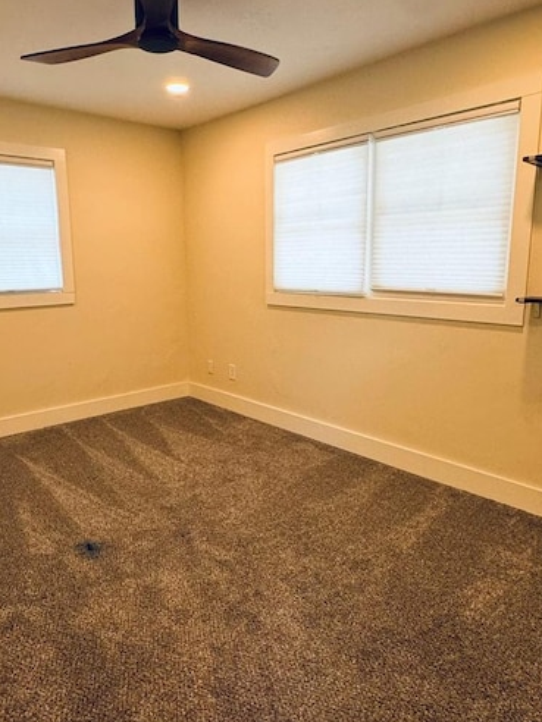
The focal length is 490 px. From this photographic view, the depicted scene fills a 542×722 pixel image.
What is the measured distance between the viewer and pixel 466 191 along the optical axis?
9.12 ft

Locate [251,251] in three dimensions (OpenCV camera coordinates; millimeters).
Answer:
(-177, -896, 3991)

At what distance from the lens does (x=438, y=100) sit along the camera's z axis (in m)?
2.77

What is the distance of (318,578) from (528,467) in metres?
1.35

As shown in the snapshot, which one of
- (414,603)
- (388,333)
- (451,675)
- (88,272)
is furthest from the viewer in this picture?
(88,272)

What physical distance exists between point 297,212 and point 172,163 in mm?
1464

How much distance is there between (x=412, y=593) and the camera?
6.86 ft

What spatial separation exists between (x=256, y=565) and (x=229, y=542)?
213 mm

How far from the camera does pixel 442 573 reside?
7.33 feet

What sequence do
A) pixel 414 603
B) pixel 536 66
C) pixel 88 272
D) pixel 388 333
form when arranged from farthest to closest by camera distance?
pixel 88 272 → pixel 388 333 → pixel 536 66 → pixel 414 603

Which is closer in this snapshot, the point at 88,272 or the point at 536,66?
the point at 536,66

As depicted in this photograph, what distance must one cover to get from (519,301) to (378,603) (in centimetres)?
162

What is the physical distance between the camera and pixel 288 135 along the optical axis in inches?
139

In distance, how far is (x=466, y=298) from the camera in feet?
9.36

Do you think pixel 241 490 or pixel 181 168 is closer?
pixel 241 490

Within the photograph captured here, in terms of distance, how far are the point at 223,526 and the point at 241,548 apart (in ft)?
0.69

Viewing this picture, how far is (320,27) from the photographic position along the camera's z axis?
2484 mm

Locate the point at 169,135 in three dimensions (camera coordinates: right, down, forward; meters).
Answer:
(-0.92, -2.01, 4.27)

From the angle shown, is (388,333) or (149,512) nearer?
(149,512)

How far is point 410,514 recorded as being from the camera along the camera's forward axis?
2714 millimetres

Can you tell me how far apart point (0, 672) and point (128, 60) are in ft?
9.75

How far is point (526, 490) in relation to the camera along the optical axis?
277 cm

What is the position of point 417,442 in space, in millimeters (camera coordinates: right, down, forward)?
(898, 505, 3182)
